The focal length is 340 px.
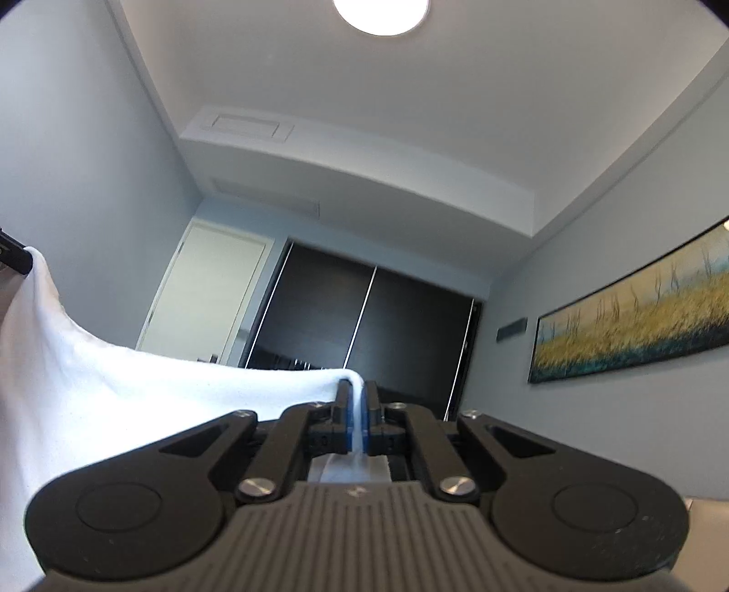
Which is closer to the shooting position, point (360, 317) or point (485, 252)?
point (485, 252)

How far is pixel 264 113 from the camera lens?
2079 millimetres

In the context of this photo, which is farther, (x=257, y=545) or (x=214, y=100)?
(x=214, y=100)

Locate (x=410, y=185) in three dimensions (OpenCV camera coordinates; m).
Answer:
(0.331, -0.781, 2.049)

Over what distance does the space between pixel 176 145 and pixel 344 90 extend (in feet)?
4.65

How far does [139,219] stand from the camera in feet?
6.92

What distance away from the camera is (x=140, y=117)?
1688mm

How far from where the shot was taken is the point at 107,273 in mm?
1913

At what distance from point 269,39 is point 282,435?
2130mm

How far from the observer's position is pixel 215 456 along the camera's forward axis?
65 millimetres

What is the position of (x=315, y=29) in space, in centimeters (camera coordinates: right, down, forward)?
(-22.4, -146.8, 133.9)

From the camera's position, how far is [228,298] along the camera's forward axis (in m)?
2.70

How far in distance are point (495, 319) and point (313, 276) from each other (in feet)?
4.98

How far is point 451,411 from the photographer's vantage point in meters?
2.63

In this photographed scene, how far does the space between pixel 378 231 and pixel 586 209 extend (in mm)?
1588

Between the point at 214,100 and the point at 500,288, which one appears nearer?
the point at 214,100

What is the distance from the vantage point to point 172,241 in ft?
8.72

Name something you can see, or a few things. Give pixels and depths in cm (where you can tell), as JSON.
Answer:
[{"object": "white ceiling", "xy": [410, 114], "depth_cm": 179.3}, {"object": "round ceiling lamp", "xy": [380, 14]}, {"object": "garment", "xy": [91, 387]}]
